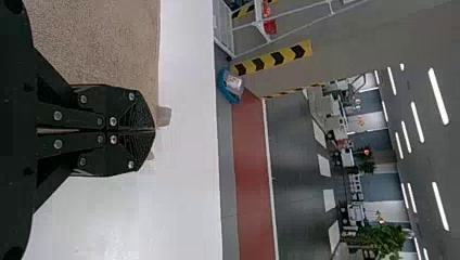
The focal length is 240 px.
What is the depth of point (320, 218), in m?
5.124
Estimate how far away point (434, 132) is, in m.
5.699
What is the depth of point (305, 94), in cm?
617.5
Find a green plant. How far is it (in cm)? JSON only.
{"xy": [382, 238], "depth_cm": 714.4}
